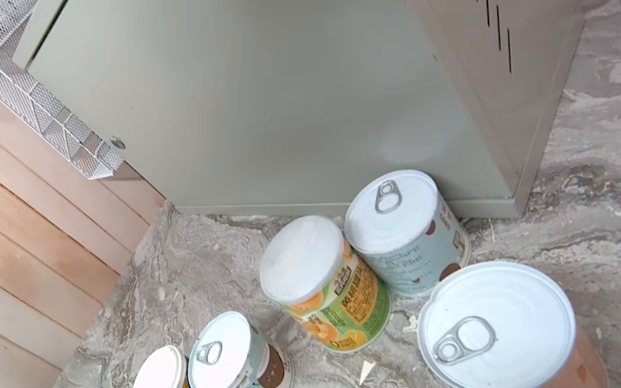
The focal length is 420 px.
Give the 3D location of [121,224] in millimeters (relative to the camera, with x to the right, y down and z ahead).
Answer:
(-394, 59, 799)

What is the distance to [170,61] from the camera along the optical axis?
38.1cm

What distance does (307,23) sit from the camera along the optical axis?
0.288 meters

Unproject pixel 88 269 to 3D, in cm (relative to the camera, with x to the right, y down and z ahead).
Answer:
(-43.8, 13.9, 74.3)

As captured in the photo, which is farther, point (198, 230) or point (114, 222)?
point (114, 222)

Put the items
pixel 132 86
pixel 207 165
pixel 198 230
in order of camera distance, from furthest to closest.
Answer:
pixel 198 230 > pixel 207 165 > pixel 132 86

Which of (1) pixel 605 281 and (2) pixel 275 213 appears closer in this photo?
(1) pixel 605 281

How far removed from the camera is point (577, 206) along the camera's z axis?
0.341 m

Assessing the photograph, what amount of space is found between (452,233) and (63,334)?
70.7 cm

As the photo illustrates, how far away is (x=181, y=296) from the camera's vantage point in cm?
55.7

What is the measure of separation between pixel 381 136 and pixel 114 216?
2.097ft

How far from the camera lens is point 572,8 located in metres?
0.437

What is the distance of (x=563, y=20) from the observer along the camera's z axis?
16.55 inches

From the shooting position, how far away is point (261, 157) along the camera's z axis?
44.7 cm

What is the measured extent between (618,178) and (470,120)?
11.3cm

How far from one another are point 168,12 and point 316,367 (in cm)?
30.7

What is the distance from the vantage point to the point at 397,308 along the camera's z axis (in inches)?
14.27

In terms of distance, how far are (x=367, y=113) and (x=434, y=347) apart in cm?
16.0

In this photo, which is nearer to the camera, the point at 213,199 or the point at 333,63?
the point at 333,63

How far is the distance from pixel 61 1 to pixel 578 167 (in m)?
0.461

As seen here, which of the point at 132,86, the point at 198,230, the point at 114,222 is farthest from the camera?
the point at 114,222

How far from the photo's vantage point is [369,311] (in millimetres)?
343

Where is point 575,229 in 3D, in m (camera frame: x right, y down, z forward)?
(0.171, 0.024, 0.330)
